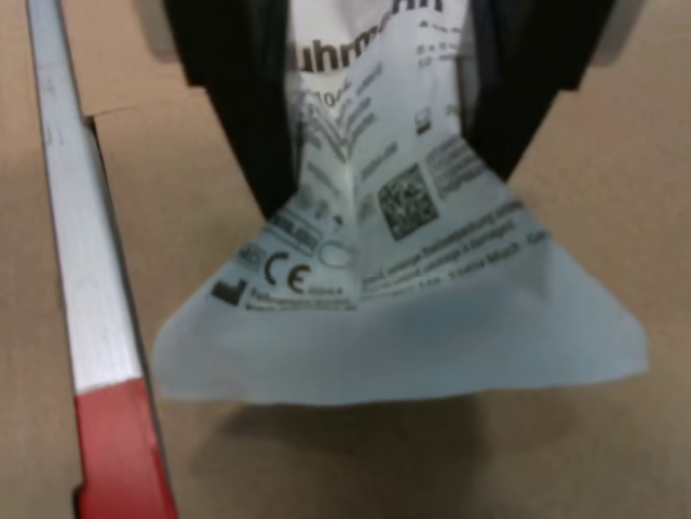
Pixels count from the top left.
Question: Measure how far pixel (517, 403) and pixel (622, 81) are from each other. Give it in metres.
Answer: 0.102 m

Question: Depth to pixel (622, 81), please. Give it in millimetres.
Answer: 175 mm

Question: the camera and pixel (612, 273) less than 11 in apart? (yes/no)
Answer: Yes

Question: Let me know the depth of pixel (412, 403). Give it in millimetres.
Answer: 115 mm

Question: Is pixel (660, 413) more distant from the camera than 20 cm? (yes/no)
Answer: No

